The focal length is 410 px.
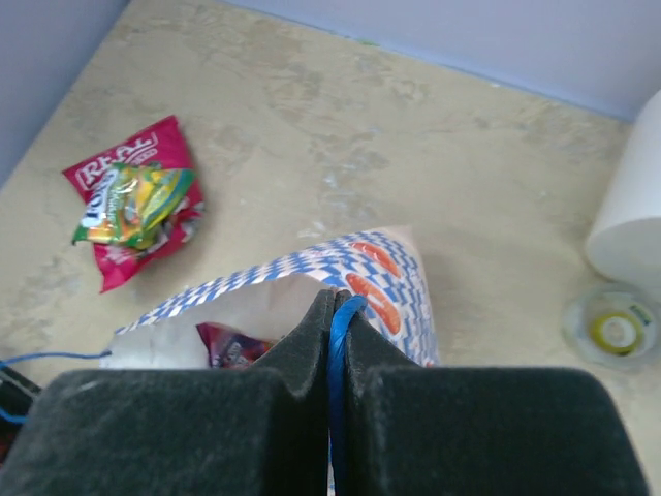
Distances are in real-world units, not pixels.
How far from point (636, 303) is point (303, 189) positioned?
0.45 metres

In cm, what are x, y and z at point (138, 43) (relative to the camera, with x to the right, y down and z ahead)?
(-36.6, -38.6, 73.9)

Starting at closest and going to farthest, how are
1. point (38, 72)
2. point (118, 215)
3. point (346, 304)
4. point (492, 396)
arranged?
point (492, 396), point (346, 304), point (118, 215), point (38, 72)

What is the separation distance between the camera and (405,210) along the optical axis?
57.7cm

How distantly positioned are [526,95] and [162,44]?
24.78 inches

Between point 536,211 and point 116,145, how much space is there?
0.68 metres

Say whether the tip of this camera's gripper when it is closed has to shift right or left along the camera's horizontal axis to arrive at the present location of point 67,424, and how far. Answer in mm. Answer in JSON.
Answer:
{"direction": "left", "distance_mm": 20}

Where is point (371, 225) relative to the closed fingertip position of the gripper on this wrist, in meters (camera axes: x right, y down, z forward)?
(0.049, -0.055, 0.429)

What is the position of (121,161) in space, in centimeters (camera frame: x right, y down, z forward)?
(-32.8, -13.9, 61.0)

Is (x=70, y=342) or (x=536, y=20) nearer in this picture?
(x=536, y=20)

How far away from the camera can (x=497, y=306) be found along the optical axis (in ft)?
1.72

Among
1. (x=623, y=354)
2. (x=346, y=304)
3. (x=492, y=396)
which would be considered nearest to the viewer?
(x=492, y=396)

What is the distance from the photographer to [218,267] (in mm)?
598

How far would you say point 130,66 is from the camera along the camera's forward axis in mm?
728

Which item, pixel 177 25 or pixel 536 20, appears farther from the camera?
pixel 177 25

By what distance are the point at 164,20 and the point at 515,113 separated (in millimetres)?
645

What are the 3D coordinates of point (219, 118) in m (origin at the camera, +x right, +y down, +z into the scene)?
(-0.195, -0.223, 0.668)

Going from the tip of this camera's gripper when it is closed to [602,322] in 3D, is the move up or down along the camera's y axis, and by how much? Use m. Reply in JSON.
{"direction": "down", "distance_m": 0.068}

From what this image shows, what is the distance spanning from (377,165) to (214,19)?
16.84 inches

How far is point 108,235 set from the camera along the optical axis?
21.85 inches

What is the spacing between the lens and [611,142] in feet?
1.82

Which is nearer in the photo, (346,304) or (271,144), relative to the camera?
(346,304)

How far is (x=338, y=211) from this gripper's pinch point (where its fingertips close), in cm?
44.9

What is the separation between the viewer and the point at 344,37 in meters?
0.67

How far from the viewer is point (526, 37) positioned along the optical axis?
0.53m

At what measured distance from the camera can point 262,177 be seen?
62.6cm
